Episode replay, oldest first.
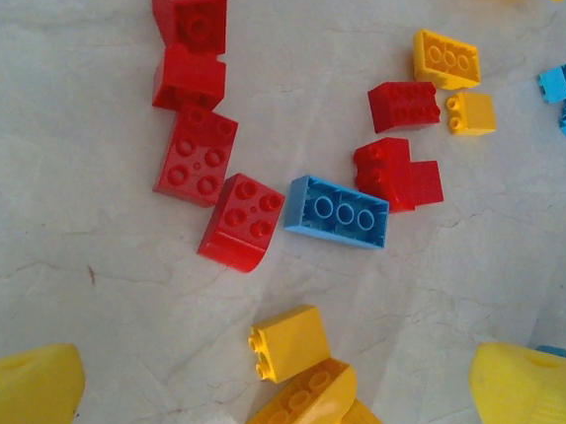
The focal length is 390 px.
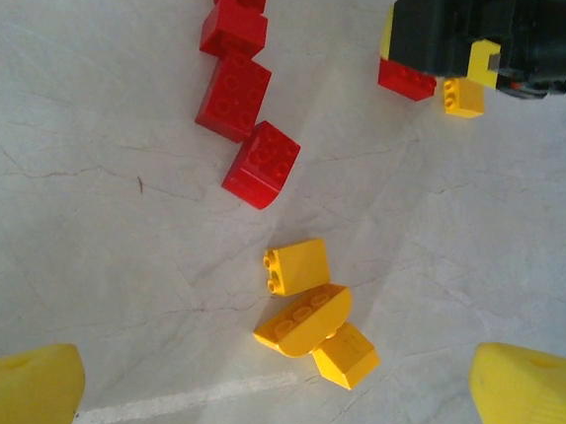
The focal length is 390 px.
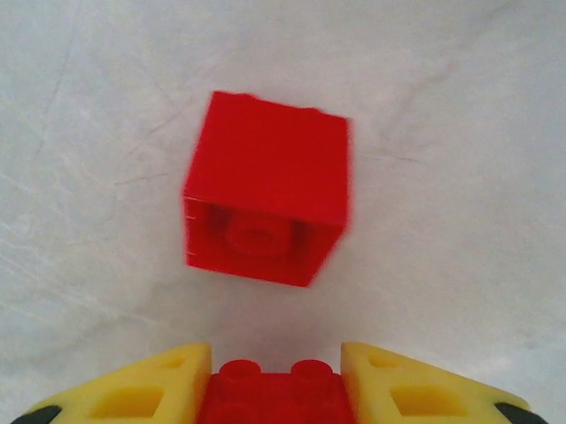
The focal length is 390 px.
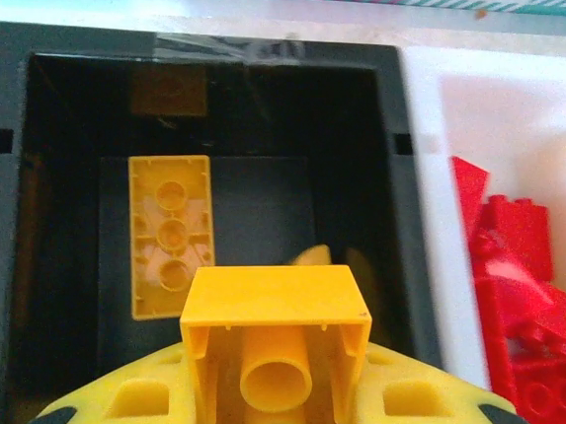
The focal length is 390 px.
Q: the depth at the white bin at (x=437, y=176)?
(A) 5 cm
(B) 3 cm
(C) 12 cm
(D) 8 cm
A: C
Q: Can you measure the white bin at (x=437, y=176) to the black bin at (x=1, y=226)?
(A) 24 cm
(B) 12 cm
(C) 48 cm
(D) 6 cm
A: B
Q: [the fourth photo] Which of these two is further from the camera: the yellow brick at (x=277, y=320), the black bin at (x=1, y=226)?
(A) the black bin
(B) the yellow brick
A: A
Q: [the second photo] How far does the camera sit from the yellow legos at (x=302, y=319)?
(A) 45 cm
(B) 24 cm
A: B
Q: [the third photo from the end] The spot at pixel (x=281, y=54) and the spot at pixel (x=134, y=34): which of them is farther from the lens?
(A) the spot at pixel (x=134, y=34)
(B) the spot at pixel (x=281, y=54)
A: B
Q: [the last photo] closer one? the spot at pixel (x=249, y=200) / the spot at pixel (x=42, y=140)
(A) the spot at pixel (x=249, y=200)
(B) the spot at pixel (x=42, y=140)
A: B
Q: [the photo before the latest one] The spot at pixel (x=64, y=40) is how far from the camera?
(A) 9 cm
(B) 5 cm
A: A
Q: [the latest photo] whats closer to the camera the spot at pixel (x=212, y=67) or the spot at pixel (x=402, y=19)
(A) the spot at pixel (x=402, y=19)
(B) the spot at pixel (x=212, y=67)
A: B
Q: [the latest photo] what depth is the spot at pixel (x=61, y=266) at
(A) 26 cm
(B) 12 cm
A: B
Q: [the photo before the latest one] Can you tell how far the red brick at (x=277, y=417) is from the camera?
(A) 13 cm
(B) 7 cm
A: B
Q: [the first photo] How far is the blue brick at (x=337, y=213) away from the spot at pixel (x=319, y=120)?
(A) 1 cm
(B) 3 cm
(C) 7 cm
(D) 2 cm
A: C
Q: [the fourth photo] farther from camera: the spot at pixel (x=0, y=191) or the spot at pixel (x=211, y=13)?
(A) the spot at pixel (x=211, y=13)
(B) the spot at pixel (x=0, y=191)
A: A
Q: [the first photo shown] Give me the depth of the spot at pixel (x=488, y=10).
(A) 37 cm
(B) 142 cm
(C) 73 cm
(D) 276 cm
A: A
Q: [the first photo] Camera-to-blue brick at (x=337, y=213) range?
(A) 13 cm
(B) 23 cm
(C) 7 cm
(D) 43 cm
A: B
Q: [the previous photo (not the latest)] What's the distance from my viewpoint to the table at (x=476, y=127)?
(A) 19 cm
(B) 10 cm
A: B
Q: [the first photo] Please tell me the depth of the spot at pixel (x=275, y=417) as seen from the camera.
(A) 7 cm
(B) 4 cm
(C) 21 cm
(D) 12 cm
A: C
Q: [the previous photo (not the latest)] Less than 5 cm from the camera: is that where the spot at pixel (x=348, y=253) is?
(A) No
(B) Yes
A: A
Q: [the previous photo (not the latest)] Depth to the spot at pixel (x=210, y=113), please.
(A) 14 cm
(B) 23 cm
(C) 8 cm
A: C
